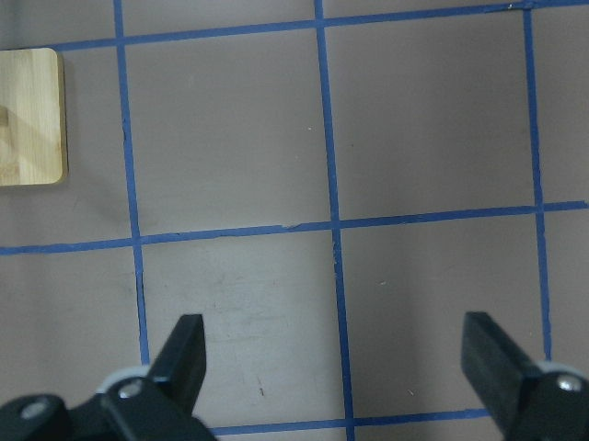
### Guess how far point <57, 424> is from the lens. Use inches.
4 inches

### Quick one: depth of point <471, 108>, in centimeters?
50 centimeters

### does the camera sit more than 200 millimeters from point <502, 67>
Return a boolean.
true

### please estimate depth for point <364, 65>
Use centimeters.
50 centimeters

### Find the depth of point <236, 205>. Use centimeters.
51 centimeters

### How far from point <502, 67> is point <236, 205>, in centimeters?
35 centimeters

